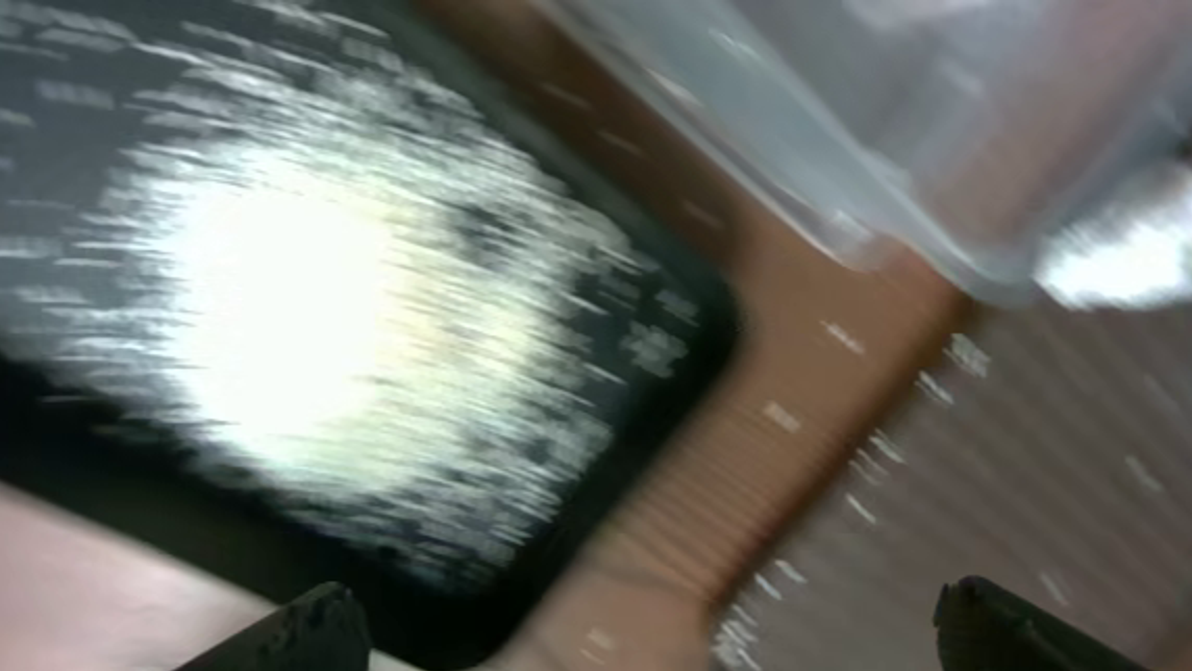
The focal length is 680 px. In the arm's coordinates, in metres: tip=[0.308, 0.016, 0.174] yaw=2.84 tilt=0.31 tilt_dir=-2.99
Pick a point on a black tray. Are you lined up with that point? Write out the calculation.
Black tray: at (115, 480)
Going straight down, the gripper lands at: (511, 318)
Error right in the image: about -0.143 m
Error up in the image: about -0.050 m
Image right, in the arm's axes = (cos(yaw), sin(yaw)) = (cos(2.84), sin(2.84)) = (-0.955, 0.297)
Image up, in the arm's axes = (-sin(yaw), cos(yaw)) = (-0.297, -0.955)
Move = error right * image right + error up * image up = -0.143 * (-0.955, 0.297) + (-0.050) * (-0.297, -0.955) = (0.151, 0.005) m
Goal = tip + move = (0.308, 0.016) + (0.151, 0.005) = (0.459, 0.021) m
Length of the move = sqrt(0.151^2 + 0.005^2) = 0.151 m
Lined up (within 0.02 m)? 0.151 >= 0.02, so no
